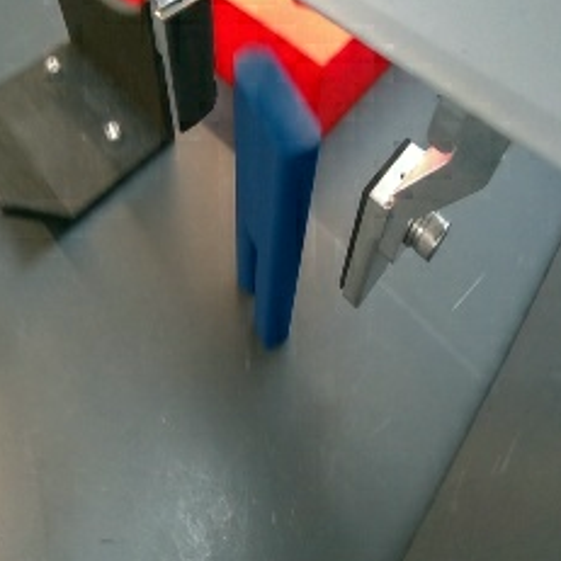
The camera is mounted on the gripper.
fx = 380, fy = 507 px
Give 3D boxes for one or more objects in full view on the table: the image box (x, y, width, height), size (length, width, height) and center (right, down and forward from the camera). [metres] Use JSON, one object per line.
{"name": "blue plastic block", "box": [233, 49, 88, 298], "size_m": [0.039, 0.017, 0.101], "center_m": [-0.006, -0.017, 0.158]}

